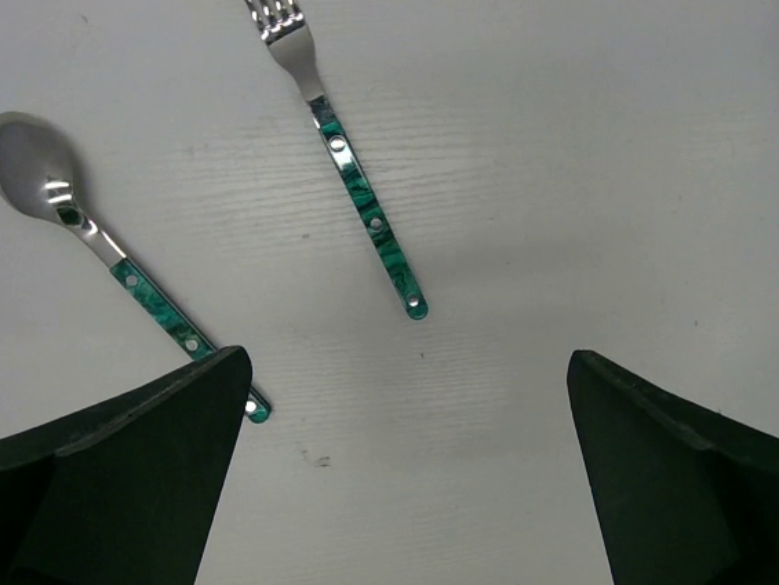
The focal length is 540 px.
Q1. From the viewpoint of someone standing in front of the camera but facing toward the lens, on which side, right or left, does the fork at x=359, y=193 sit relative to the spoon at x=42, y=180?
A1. left

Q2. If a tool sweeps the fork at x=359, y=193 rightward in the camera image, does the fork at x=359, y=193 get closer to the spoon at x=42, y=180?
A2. no

